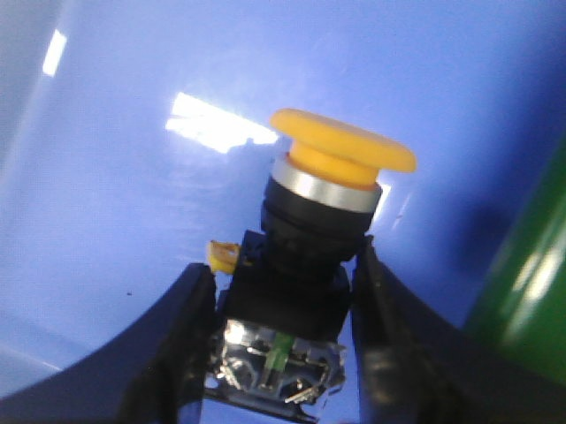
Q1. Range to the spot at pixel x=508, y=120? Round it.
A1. ~19 cm

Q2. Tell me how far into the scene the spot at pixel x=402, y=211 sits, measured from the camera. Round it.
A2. ~19 cm

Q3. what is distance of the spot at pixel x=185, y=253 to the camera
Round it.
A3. ~19 cm

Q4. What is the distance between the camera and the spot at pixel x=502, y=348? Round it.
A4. ~13 cm

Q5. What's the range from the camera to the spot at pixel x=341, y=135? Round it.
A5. ~11 cm

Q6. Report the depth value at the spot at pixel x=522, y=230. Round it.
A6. ~14 cm

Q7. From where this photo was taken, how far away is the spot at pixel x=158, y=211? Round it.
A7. ~19 cm

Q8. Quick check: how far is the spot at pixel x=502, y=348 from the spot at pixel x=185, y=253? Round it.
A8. ~13 cm

